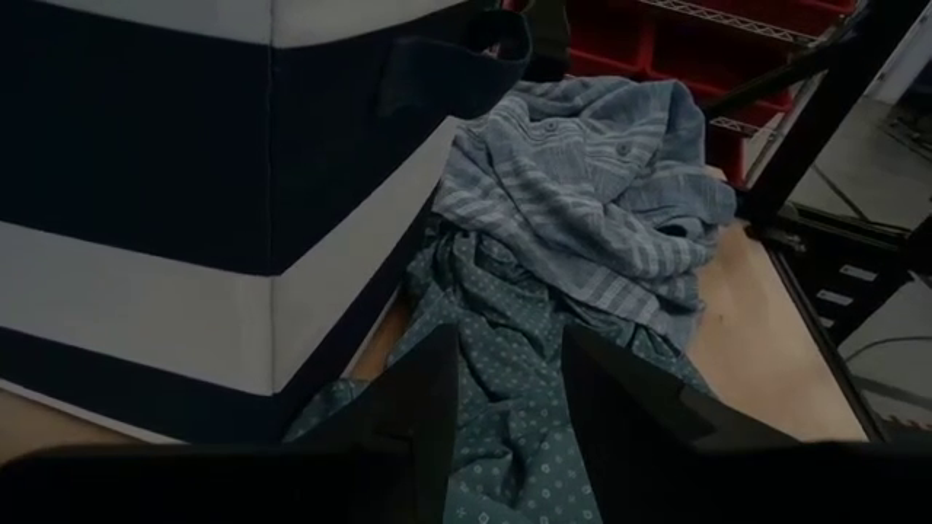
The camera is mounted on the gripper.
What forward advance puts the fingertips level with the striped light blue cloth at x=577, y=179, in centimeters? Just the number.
30.2
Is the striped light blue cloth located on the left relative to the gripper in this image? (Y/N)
N.
